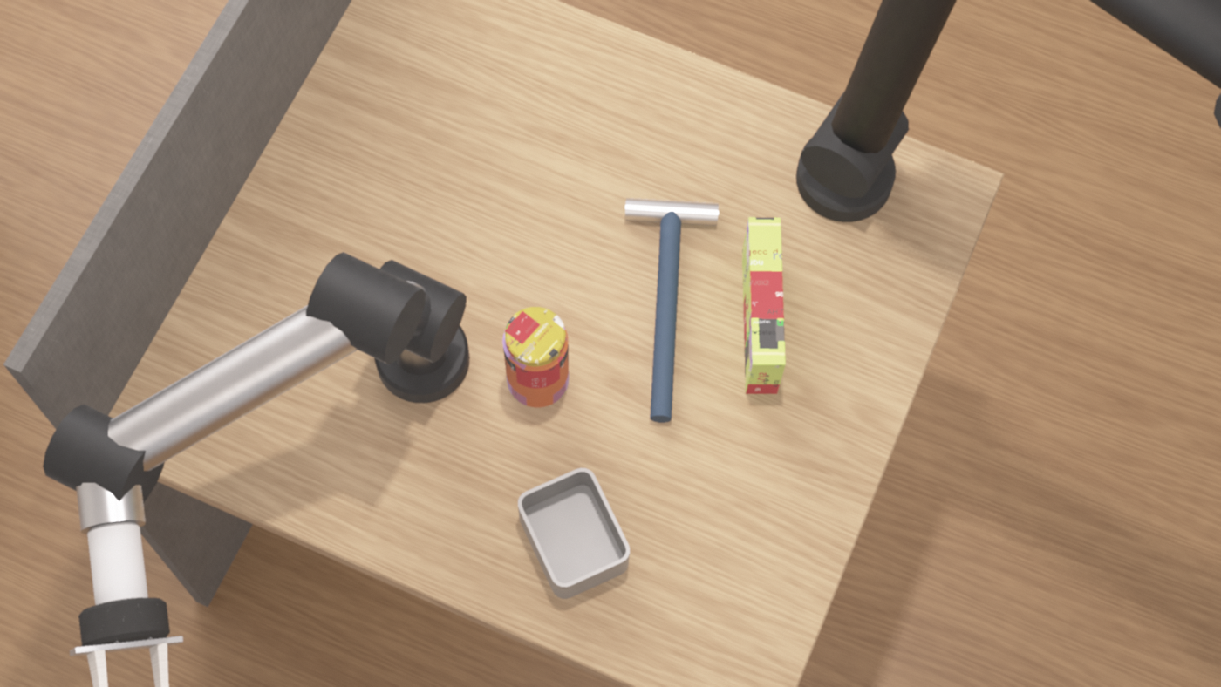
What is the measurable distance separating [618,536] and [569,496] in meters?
0.087

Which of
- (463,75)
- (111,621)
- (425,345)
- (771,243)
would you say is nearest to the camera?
(111,621)

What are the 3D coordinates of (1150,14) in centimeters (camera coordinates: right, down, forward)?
(46.9, -28.6, 155.2)

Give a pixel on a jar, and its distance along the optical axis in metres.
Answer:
(536,357), 1.924 metres

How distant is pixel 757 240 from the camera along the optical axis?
2032 millimetres

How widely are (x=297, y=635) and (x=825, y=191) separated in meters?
1.096

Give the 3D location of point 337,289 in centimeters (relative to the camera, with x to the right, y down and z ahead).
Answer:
(-26.6, -5.2, 173.7)

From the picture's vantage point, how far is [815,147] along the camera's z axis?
204.1 cm

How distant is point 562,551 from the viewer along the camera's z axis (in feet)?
6.507

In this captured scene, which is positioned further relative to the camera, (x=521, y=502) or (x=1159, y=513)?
(x=1159, y=513)

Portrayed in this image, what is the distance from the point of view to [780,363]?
6.480 ft

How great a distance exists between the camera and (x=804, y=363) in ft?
6.812

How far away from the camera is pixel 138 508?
178.0cm

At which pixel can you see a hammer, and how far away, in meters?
(667, 286), 2.083 meters

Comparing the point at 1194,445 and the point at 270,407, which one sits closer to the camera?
the point at 270,407

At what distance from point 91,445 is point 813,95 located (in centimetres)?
161.6

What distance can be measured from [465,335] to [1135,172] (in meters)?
1.431

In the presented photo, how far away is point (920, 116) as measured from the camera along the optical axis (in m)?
3.022

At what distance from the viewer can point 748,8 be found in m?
3.098
